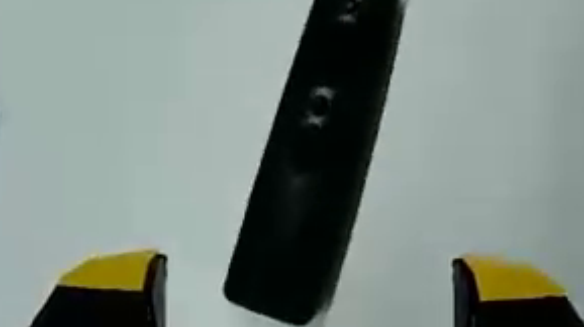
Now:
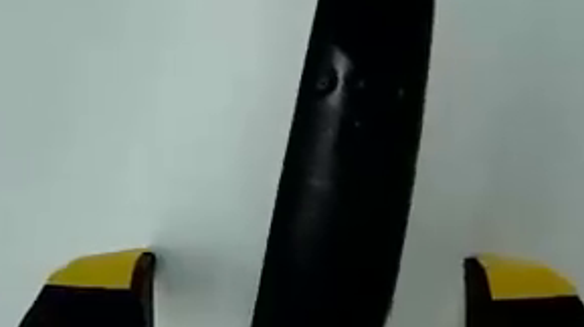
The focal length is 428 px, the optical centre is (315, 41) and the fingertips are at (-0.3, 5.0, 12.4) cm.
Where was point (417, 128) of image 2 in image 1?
[368, 145]
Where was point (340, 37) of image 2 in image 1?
[328, 72]
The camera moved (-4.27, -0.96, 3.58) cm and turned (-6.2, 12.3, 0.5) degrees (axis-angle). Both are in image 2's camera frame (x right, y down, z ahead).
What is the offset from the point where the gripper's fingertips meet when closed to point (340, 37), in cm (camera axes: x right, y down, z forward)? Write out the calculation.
Match in image 1: (328, 72)
Lens distortion: small
Corrected for the turn = (328, 72) rotated by (6.2, -12.3, -0.5) degrees = (235, 26)
Shift in x = 235 - 340 = -105 px
Pixels from centre = 235 - 315 = -80 px
Depth = (focal length * move right - pixels from centre * move ahead) / shift = (428 * (-4.27) - (-80) * 3.58) / (-105) = (-1827.56 - (-286.4)) / (-105) = -1541.16 / (-105) = 14.7 cm
Right of the camera = (x - centre x) * depth / focal length = (340 - 315) * 14.7 / 428 = 0.9 cm
Down from the camera = (y - centre y) * depth / focal length = (37 - 41) * 14.7 / 428 = -0.1 cm
Offset = (right, down, depth) - fingertips = (0.9, -0.1, 14.7) - (-0.3, 5.0, 12.4) = (1.2, -5.1, 2.3) cm
Between the fingers? no
